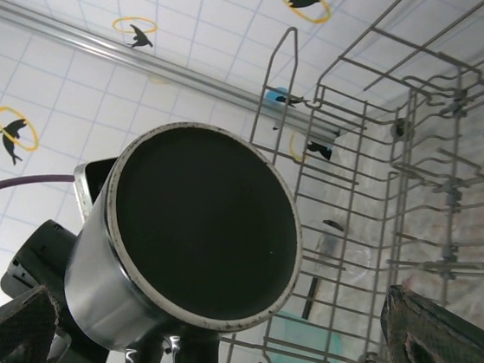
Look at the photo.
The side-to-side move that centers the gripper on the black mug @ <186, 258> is 1 cm to the left.
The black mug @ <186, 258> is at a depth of 11 cm.
